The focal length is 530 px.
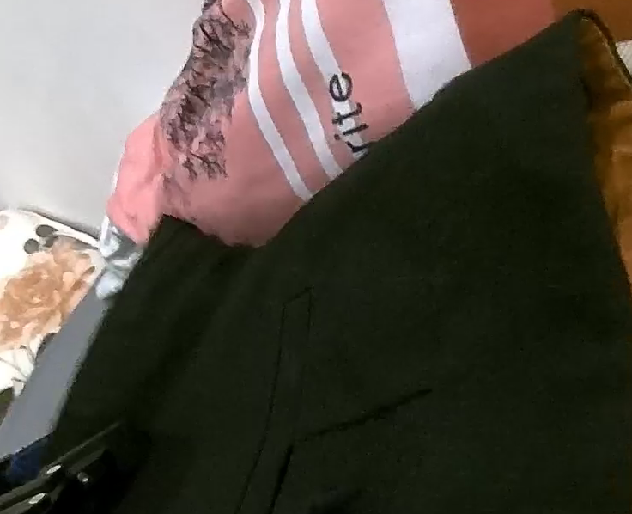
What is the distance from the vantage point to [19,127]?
777mm

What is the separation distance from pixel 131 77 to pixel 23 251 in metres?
0.306

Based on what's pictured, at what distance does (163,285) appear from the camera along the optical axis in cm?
28.6

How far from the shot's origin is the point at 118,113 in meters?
0.698

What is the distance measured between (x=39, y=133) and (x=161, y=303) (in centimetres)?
67.2

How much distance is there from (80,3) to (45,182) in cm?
37.3

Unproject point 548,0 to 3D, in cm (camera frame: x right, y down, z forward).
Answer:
(6.8, -8.7, 14.5)

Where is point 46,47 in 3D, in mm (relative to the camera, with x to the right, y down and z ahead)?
(-395, -313, 648)

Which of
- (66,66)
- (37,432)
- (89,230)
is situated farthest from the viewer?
(89,230)

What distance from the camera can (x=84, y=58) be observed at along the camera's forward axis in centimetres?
64.5

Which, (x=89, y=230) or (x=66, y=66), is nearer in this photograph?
(x=66, y=66)

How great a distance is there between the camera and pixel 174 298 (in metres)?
0.278

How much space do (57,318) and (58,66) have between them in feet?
1.159

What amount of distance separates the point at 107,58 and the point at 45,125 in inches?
8.09

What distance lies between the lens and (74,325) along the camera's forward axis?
1.809 feet

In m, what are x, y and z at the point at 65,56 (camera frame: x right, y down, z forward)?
(-0.360, -0.294, 0.650)

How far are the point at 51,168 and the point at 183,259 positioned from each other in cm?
67.9

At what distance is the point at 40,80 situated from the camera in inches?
27.35

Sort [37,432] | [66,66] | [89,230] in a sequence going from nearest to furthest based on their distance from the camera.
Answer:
[37,432] < [66,66] < [89,230]

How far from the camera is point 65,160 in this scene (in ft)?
2.627

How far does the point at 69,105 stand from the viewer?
28.08 inches
